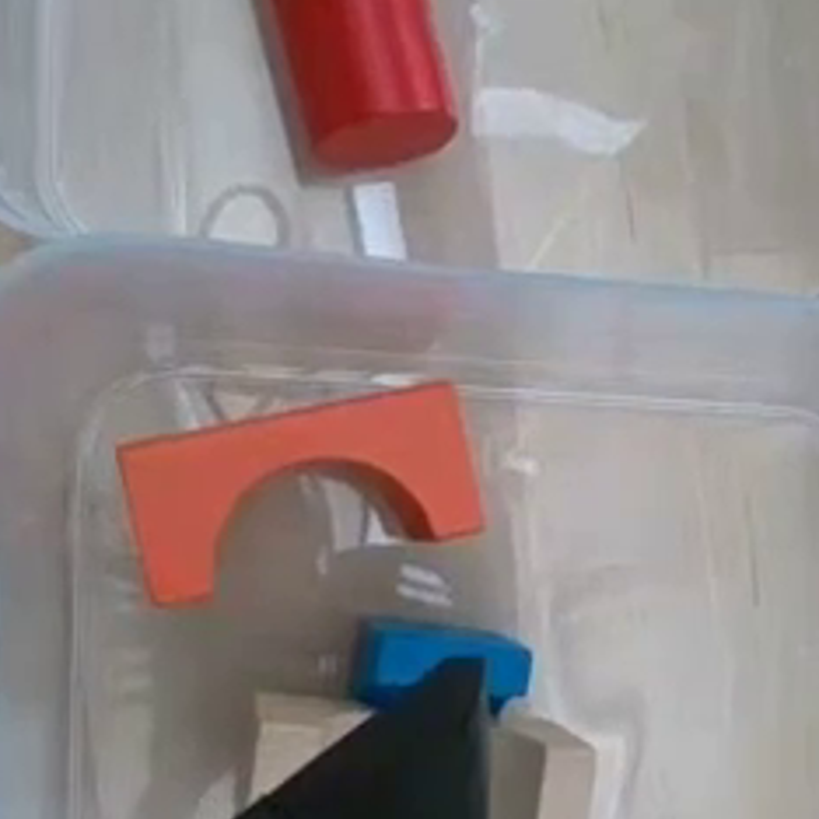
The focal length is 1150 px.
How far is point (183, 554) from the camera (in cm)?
19.7
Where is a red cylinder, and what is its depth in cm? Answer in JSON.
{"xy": [372, 61], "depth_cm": 20.8}
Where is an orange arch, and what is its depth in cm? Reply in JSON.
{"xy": [390, 439], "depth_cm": 20.9}
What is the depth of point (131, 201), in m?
0.226
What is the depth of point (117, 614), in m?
0.228
